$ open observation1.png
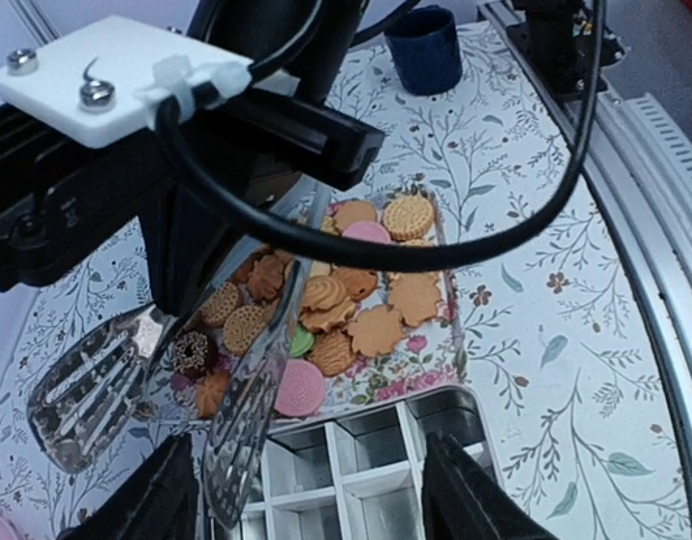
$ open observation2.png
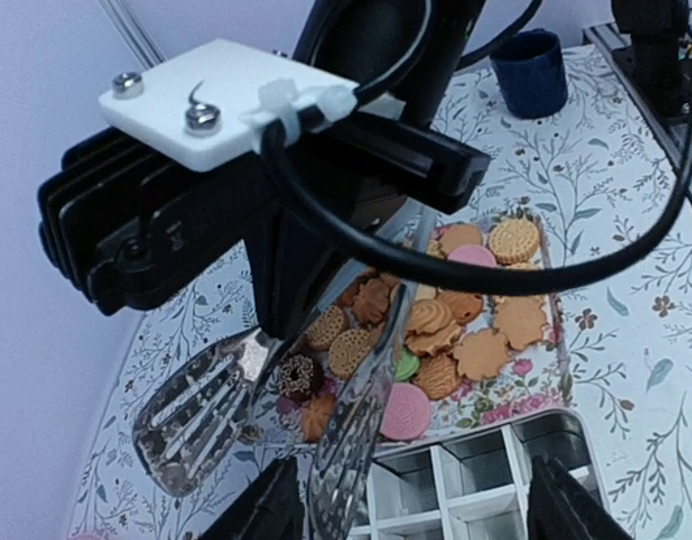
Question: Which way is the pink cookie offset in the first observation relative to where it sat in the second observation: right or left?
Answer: left

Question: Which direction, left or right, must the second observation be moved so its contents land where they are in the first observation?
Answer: left

